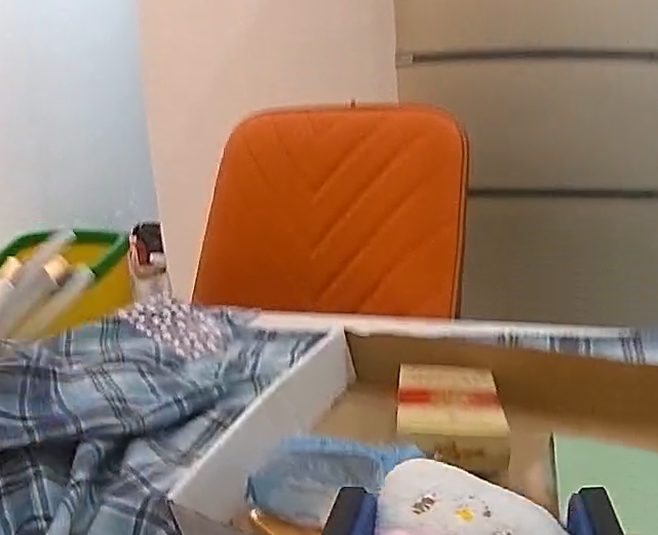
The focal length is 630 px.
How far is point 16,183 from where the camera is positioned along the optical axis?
9.442 ft

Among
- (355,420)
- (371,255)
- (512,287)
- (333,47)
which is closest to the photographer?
(355,420)

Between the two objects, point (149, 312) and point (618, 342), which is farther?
point (149, 312)

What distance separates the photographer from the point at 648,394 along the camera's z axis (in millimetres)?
320

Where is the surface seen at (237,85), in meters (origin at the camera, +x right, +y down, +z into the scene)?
(-0.275, -0.515, 1.744)

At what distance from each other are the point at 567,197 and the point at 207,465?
912 millimetres

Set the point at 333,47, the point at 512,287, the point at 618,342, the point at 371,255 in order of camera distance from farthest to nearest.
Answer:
1. the point at 333,47
2. the point at 512,287
3. the point at 371,255
4. the point at 618,342

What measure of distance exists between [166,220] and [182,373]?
157.2 cm

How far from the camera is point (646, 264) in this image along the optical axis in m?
1.02

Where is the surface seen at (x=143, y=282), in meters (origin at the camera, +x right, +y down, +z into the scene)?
(-0.830, 0.052, 2.721)

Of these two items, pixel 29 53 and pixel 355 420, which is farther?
pixel 29 53

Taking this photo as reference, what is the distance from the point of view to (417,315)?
1.835ft

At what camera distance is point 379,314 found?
0.59m

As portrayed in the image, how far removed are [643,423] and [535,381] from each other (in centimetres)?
7.0

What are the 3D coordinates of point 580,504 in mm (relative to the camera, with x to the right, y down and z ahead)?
(45, 44, 103)

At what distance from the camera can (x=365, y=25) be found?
5.128 feet

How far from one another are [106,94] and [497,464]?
11.193ft

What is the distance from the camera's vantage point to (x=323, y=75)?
5.399 ft

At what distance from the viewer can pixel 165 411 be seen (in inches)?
15.62

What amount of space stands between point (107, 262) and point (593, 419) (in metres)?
0.40

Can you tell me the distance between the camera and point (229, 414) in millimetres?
401

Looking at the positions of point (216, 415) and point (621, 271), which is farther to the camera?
point (621, 271)

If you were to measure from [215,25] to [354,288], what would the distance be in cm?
135.7
